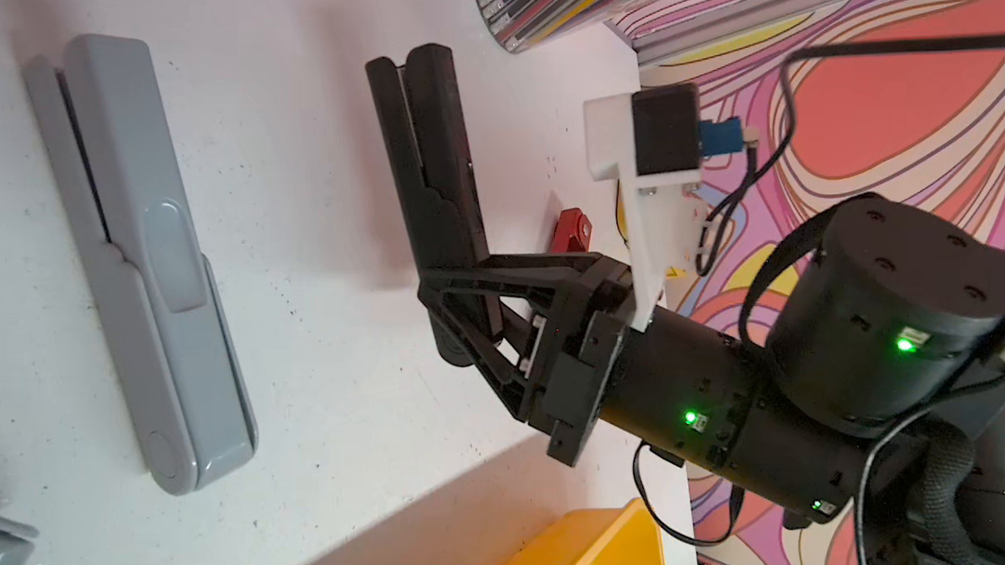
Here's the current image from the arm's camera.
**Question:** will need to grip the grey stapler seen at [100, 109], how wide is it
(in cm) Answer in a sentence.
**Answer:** The true width of the grey stapler seen at [100, 109] is 4 cm.

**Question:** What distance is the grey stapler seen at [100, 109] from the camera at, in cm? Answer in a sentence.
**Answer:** The depth of the grey stapler seen at [100, 109] is 17 cm.

